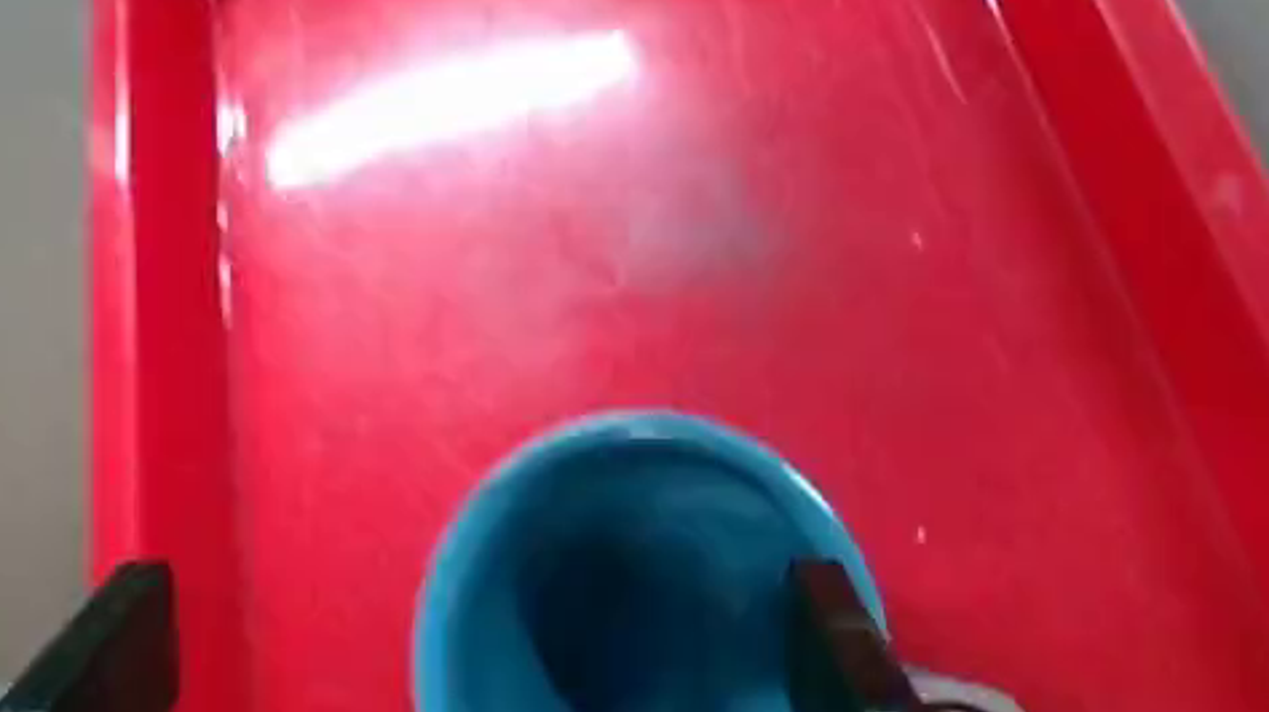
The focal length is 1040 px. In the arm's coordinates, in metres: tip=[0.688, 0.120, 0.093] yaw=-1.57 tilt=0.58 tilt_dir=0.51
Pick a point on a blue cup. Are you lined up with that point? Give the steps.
Blue cup: pixel (625, 643)
Where the gripper would land: (611, 583)
Offset right in the picture ≈ 0.000 m
Offset up in the picture ≈ -0.012 m
Picture right, in the arm's axes = (cos(yaw), sin(yaw)) = (cos(-1.57), sin(-1.57)) = (0.001, -1.000)
Picture up, in the arm's axes = (-sin(yaw), cos(yaw)) = (1.000, 0.001)
Move = offset right × picture right + offset up × picture up = 0.000 × (0.001, -1.000) + (-0.012) × (1.000, 0.001) = (-0.012, 0.000) m
New position = tip + move = (0.688, 0.120) + (-0.012, 0.000) = (0.676, 0.120) m
Distance to move = √((-0.012)² + 0.000²) = 0.012 m
Lined up (within 0.02 m)? 0.012 < 0.02, so yes
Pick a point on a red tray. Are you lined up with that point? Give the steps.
Red tray: pixel (488, 202)
Where the gripper would land: (611, 583)
Offset right in the picture ≈ -0.035 m
Offset up in the picture ≈ 0.097 m
Picture right, in the arm's axes = (cos(yaw), sin(yaw)) = (cos(-1.57), sin(-1.57)) = (0.001, -1.000)
Picture up, in the arm's axes = (-sin(yaw), cos(yaw)) = (1.000, 0.001)
Move = offset right × picture right + offset up × picture up = -0.035 × (0.001, -1.000) + 0.097 × (1.000, 0.001) = (0.097, 0.035) m
New position = tip + move = (0.688, 0.120) + (0.097, 0.035) = (0.785, 0.155) m
Distance to move = √(0.097² + 0.035²) = 0.103 m
Lined up (within 0.02 m)? 0.103 ≥ 0.02, so no
